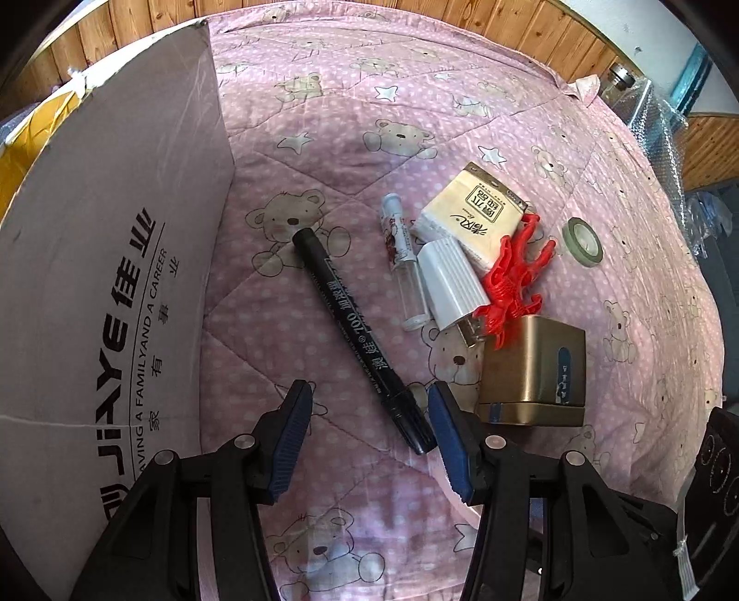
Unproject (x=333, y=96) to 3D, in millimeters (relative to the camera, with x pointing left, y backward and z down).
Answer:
(35, -215, -209)

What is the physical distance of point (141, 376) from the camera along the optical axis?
0.073 m

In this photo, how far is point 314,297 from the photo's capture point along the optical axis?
151 mm

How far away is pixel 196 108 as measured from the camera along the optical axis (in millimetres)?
94

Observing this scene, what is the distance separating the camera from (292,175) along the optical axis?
17.6 centimetres

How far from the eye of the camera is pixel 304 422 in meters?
0.105

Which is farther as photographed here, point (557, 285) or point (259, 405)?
point (557, 285)

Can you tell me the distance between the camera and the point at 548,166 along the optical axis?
0.236 metres

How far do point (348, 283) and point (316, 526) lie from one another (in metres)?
0.133

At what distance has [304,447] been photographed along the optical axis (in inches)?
4.95

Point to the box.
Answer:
(116, 259)

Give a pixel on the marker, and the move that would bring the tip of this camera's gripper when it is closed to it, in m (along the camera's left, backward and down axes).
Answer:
[360, 338], offset (0.004, -0.008, -0.023)

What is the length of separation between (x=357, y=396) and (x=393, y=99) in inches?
10.75

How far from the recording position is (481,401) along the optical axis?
0.140 m

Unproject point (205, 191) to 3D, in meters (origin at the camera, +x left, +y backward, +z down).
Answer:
(0.089, -0.125, -0.066)

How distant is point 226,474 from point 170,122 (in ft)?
0.437

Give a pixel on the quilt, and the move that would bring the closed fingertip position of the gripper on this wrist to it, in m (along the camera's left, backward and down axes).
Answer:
[462, 102], offset (-0.107, -0.117, -0.277)

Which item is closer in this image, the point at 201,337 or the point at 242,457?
the point at 242,457

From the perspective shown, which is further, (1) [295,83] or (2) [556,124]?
(2) [556,124]

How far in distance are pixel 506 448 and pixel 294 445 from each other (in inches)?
2.78
